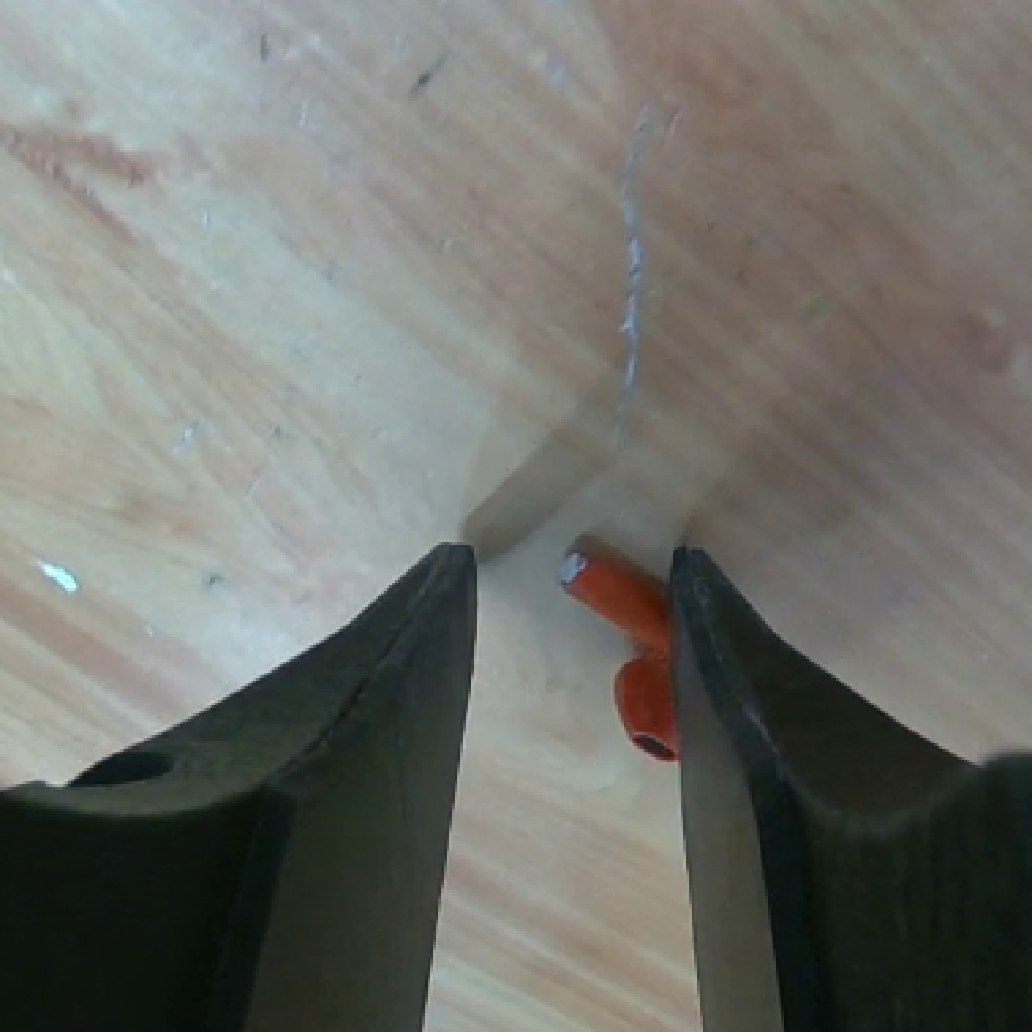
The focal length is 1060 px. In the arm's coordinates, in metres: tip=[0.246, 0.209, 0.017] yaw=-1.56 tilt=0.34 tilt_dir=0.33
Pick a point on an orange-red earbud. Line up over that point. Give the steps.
Orange-red earbud: pixel (646, 703)
Where the gripper would land: (571, 569)
Error right in the image ≈ 0.011 m
Error up in the image ≈ -0.021 m
Image right, in the arm's axes = (cos(yaw), sin(yaw)) = (cos(-1.56), sin(-1.56)) = (0.011, -1.000)
Image up, in the arm's axes = (-sin(yaw), cos(yaw)) = (1.000, 0.011)
Move = error right × image right + error up × image up = 0.011 × (0.011, -1.000) + (-0.021) × (1.000, 0.011) = (-0.021, -0.011) m
Target = tip + move = (0.246, 0.209) + (-0.021, -0.011) = (0.225, 0.198) m
Length of the move = √((-0.021)² + (-0.011)²) = 0.024 m
Lined up before the move (within 0.02 m)? 0.024 ≥ 0.02, so no
